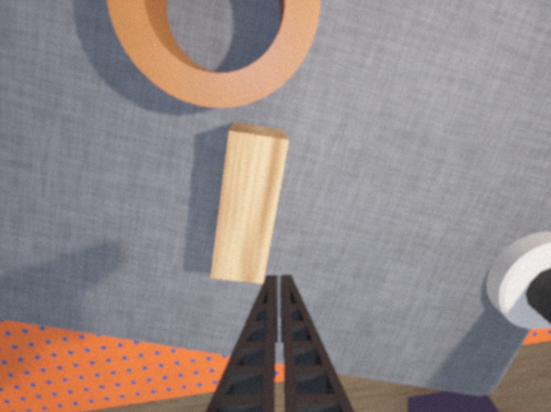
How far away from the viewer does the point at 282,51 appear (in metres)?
0.187

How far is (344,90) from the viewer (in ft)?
0.796

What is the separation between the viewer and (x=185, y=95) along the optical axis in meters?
0.195

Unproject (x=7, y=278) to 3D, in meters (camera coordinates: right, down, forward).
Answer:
(-0.223, 0.059, 0.290)

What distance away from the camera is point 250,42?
228 mm

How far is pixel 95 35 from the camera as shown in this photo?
0.223m

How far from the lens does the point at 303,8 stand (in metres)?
0.179

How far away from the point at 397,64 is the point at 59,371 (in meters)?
0.399

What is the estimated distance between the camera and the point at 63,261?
286 mm

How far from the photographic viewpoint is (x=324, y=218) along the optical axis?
0.281 m

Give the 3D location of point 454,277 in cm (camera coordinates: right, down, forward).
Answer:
(16.2, 6.3, 30.9)

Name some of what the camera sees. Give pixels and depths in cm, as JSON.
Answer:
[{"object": "block", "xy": [247, 201], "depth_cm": 23.0}]
